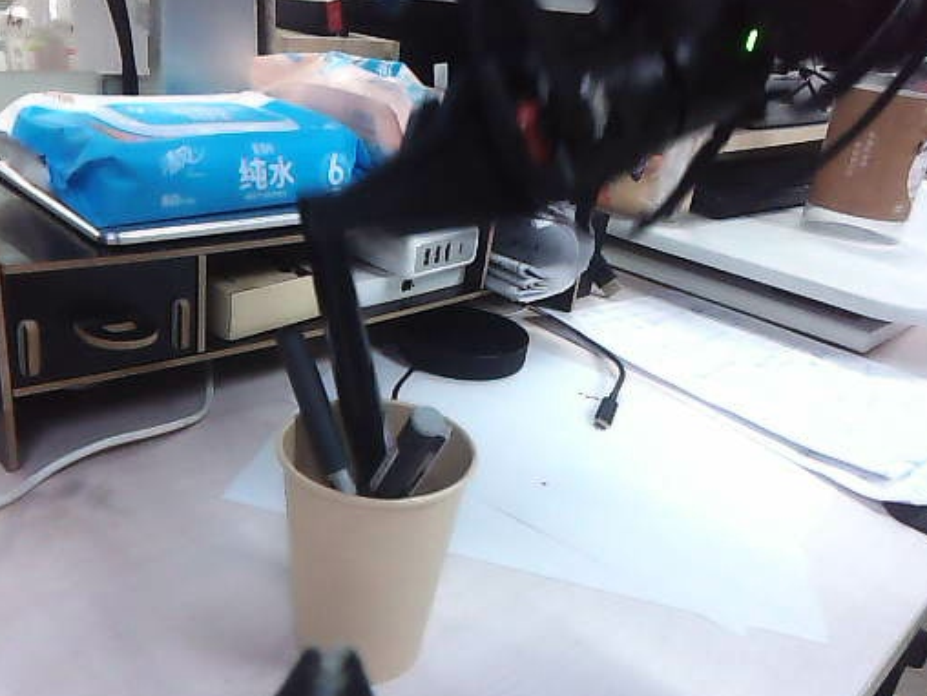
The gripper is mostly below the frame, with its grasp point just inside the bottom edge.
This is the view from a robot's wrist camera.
how far in front of the tool tip is the marker located at (345, 335), along the approach
=> 20.5 cm
how far forward must the claw go to be level with the cup located at (371, 534)
=> 15.8 cm
